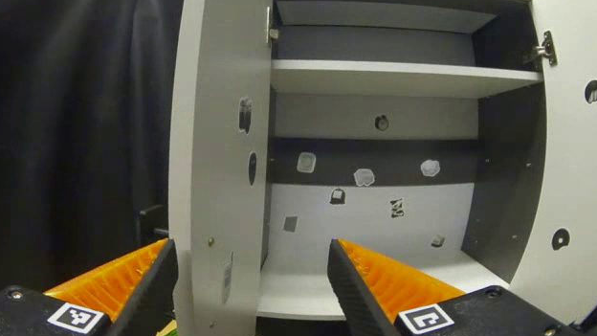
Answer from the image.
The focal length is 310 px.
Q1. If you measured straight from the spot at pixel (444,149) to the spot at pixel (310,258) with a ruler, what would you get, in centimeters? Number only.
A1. 39.7

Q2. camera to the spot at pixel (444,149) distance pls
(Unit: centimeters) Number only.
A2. 61.5

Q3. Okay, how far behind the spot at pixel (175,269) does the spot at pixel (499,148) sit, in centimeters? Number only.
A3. 36.9

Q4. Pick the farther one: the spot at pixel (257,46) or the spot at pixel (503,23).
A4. spot at pixel (503,23)

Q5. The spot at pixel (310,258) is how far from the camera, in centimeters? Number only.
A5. 67.6

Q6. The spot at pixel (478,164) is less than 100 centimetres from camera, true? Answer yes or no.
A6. yes

